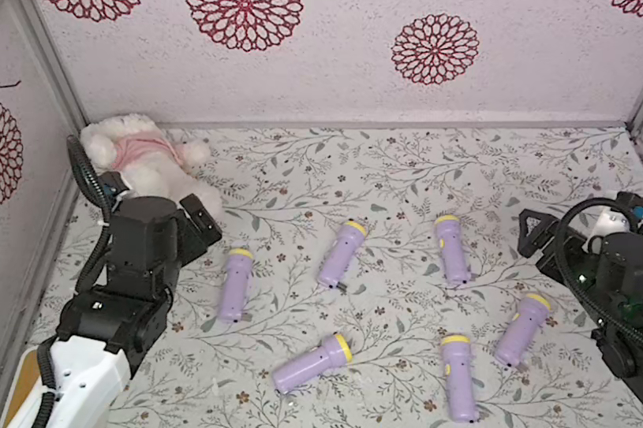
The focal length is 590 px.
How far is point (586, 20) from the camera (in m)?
1.095
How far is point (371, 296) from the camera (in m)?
0.985
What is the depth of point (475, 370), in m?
0.902
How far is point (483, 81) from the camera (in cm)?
120.3
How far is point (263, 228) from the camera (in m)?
1.078
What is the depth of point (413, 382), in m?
0.892
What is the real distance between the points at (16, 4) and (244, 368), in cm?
73.0
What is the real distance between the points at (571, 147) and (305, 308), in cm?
64.6
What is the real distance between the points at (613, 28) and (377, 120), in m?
0.486
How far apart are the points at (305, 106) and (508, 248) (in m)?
0.510
